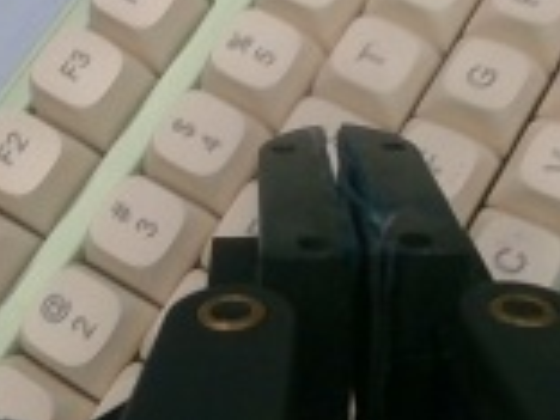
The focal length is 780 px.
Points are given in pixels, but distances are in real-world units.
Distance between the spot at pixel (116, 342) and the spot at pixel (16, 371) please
Roughly 16mm.

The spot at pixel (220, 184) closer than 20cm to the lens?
yes

